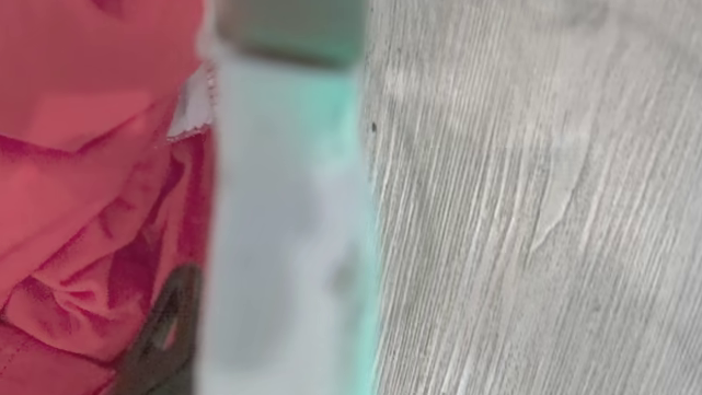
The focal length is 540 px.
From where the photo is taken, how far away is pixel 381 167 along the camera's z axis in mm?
272

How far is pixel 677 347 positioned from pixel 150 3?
0.291m

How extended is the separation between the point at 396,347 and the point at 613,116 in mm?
147

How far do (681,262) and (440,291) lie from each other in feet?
0.356

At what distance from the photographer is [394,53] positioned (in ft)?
0.858

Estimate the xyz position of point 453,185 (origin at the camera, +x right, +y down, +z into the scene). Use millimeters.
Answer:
(47, -6, 276)

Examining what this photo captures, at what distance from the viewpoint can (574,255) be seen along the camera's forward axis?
0.286 meters

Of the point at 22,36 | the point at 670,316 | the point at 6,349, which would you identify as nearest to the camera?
the point at 22,36

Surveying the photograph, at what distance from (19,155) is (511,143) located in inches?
8.54

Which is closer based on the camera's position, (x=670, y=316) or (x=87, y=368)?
(x=87, y=368)

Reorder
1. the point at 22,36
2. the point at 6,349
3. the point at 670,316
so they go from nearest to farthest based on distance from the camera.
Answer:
the point at 22,36 < the point at 6,349 < the point at 670,316

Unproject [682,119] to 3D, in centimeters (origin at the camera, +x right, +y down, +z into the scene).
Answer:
(14.3, -3.5, 27.4)

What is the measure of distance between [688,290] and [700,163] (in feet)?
0.197

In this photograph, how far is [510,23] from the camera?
261 mm

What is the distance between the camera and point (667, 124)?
0.899 feet

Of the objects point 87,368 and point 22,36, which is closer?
point 22,36

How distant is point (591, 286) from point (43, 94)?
0.858ft

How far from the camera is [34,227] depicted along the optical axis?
13.0cm

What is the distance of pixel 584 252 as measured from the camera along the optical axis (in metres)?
0.285

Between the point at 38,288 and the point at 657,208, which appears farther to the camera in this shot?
the point at 657,208

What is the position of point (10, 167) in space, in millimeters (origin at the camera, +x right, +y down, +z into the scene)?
(-84, -7, 120)

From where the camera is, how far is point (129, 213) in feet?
0.495

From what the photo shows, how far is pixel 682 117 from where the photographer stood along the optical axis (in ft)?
0.897
